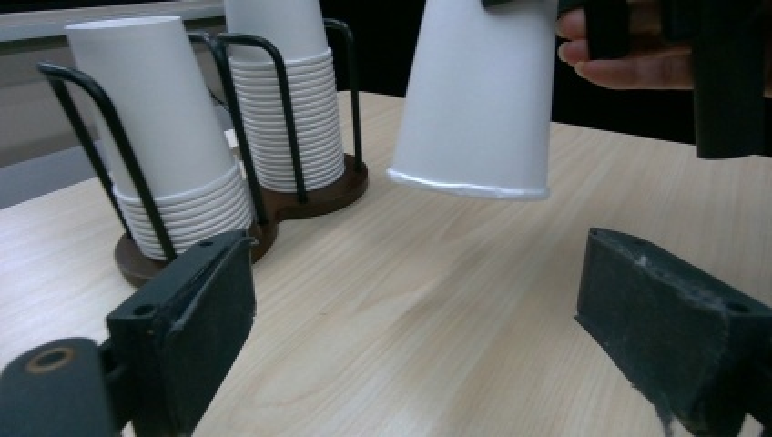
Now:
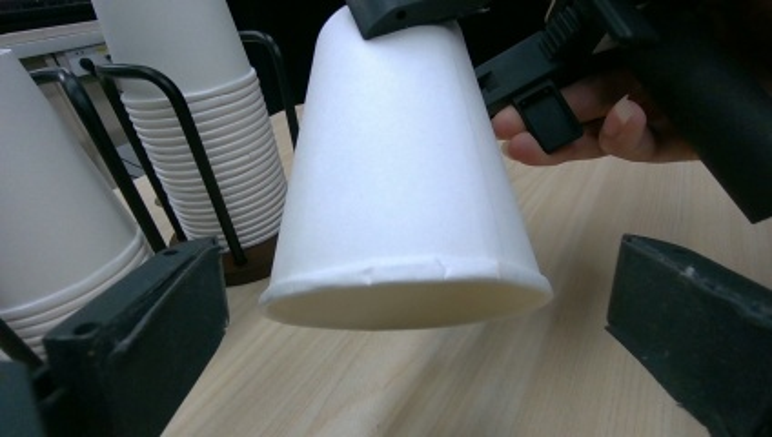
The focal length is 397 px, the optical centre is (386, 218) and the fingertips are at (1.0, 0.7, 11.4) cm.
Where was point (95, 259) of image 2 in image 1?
[208, 175]
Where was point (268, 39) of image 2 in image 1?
[344, 25]
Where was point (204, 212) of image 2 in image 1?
[282, 157]
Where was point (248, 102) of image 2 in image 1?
[323, 74]
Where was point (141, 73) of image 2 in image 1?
[252, 41]
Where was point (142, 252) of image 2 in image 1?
[238, 177]
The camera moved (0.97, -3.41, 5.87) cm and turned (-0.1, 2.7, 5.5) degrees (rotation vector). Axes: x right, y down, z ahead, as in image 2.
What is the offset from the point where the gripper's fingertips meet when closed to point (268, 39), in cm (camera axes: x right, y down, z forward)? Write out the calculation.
Same point in image 1: (344, 25)
Lens distortion: small
Without the rotation = (344, 25) rotated by (0.1, -2.7, -5.5) degrees = (306, 29)
Shift in x = 306 - 268 = 38 px
Pixels from centre = 306 - 386 = -80 px
Depth = (focal length * move right - pixels from centre * move ahead) / shift = (397 * 0.97 - (-80) * 5.87) / 38 = (385.09 - (-469.6)) / 38 = 854.69 / 38 = 22.5 cm
Right of the camera ≈ -6.7 cm
Down from the camera ≈ -10.3 cm
From the fingertips = (right, down, depth) - fingertips = (-6.7, -10.3, 22.5) - (1.0, 0.7, 11.4) = (-7.7, -11.0, 11.1) cm
Between the fingers? no
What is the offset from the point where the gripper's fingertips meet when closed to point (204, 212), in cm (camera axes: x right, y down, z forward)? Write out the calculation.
Same point in image 1: (282, 157)
Lens distortion: small
Without the rotation = (282, 157) rotated by (0.1, -2.7, -5.5) degrees = (256, 167)
Shift in x = 256 - 204 = 52 px
Pixels from centre = 256 - 386 = -130 px
Depth = (focal length * move right - pixels from centre * move ahead) / shift = (397 * 0.97 - (-130) * 5.87) / 52 = (385.09 - (-763.1)) / 52 = 1148.19 / 52 = 22.1 cm
Right of the camera = (x - centre x) * depth / focal length = (204 - 386) * 22.1 / 397 = -10.1 cm
Down from the camera = (y - centre y) * depth / focal length = (212 - 218) * 22.1 / 397 = -0.3 cm
From the fingertips = (right, down, depth) - fingertips = (-10.1, -0.3, 22.1) - (1.0, 0.7, 11.4) = (-11.1, -1.0, 10.7) cm
Between the fingers? no
